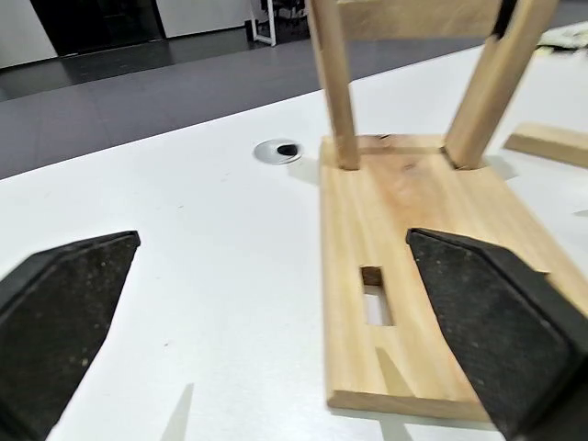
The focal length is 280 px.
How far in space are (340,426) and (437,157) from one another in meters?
0.247

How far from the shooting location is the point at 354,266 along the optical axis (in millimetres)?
179

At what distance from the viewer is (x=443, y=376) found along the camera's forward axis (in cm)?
12.9

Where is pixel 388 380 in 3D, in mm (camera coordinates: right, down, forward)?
(46, 70, 130)

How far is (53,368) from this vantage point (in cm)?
6.1

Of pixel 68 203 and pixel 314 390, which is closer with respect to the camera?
pixel 314 390

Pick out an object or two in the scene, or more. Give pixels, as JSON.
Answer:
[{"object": "round cable grommet", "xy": [277, 150]}]

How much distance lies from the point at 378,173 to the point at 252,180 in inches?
5.27

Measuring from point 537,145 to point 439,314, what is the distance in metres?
0.319

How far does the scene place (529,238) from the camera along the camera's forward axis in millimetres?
186

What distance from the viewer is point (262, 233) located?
242 millimetres

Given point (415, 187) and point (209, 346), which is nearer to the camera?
point (209, 346)

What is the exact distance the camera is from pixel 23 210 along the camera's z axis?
0.289 meters

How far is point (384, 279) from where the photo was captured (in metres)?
0.171

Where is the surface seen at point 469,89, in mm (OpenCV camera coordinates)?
(155, -123, 241)

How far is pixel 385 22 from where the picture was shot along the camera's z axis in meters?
0.198

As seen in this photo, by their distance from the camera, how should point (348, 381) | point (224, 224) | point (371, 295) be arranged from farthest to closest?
point (224, 224) > point (371, 295) > point (348, 381)

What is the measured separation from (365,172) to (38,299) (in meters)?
0.245
